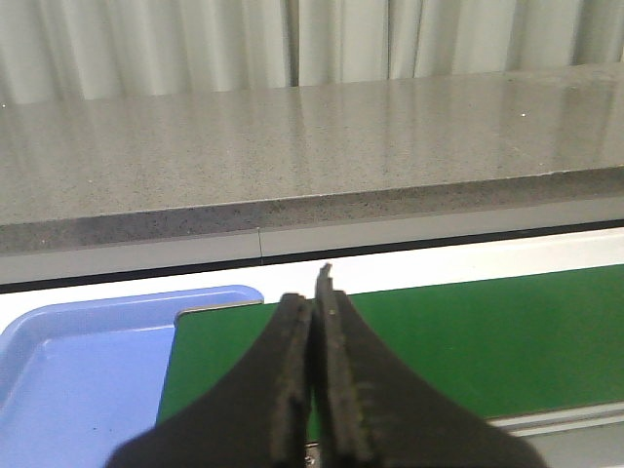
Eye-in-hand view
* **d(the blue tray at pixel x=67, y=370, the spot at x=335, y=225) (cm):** 33.4
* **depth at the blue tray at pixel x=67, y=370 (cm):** 46.8
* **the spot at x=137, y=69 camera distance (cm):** 113.0
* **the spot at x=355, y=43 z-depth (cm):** 114.2
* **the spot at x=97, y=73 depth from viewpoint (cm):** 110.1
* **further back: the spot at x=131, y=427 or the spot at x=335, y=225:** spot at x=335, y=225
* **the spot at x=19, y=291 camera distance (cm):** 60.2
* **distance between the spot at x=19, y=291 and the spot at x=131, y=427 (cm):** 30.2
